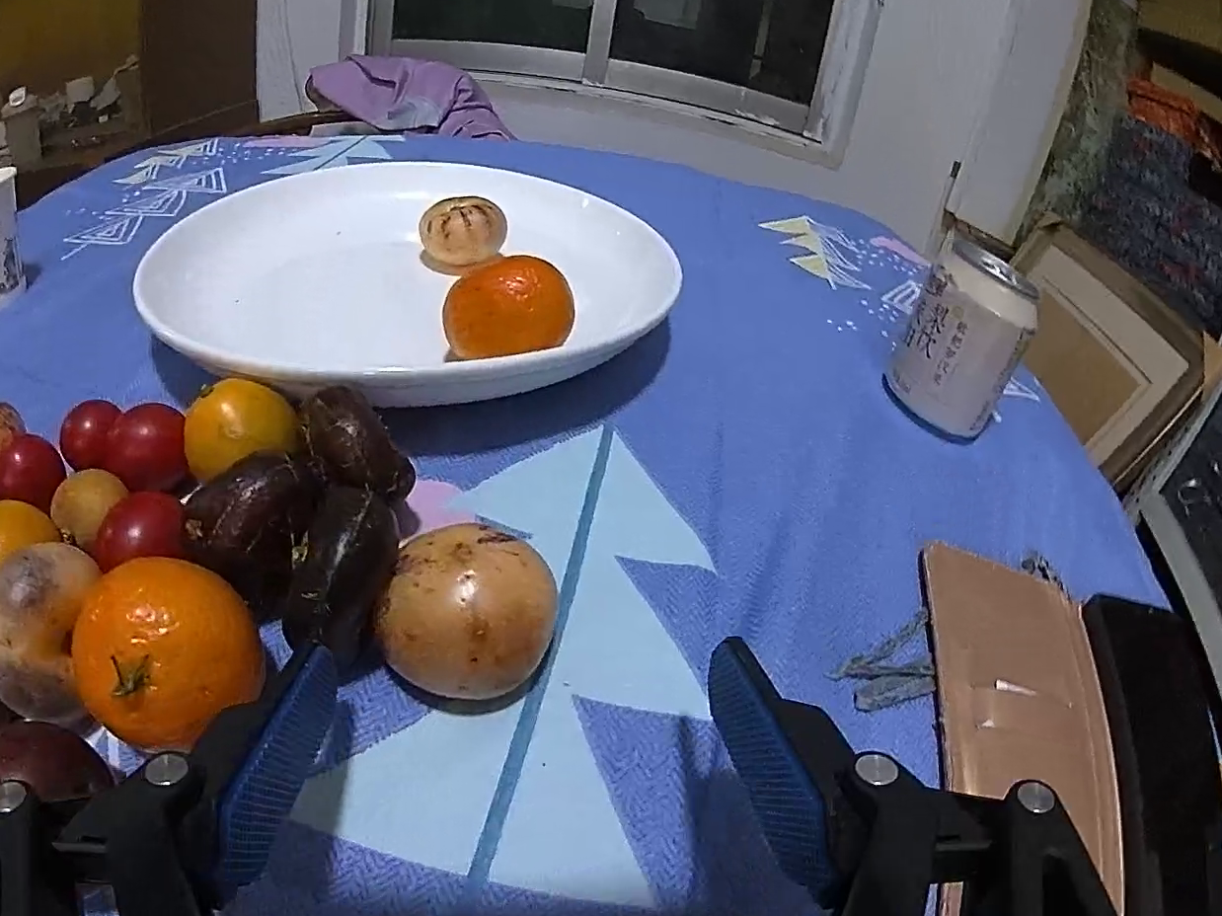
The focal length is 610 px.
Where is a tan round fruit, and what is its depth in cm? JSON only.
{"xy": [467, 610], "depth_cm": 12.6}
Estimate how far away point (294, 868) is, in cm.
10.7
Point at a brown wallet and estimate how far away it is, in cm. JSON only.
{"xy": [1015, 704], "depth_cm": 14.1}
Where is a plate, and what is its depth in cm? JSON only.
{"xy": [285, 289], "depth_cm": 26.9}
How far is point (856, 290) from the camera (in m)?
0.368
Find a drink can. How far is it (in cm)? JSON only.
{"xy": [961, 353], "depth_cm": 22.8}
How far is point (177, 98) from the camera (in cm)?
89.7
